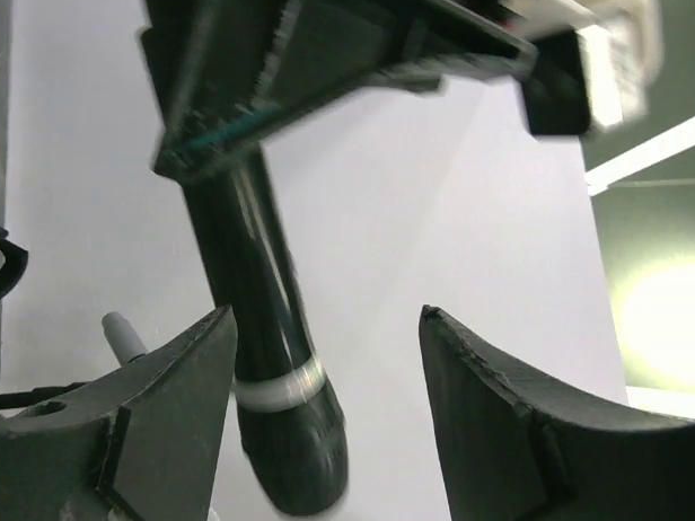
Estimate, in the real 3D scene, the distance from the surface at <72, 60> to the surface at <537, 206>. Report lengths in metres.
~0.792 metres
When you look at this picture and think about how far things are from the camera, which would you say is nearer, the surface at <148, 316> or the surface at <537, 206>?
the surface at <148, 316>
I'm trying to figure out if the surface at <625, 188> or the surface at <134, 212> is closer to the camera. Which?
the surface at <134, 212>
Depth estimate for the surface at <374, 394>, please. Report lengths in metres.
~0.734 metres
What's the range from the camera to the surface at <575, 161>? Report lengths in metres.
~0.854 metres
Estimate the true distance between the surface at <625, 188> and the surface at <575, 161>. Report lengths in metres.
~1.091 metres
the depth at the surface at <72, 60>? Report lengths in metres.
~0.754 metres
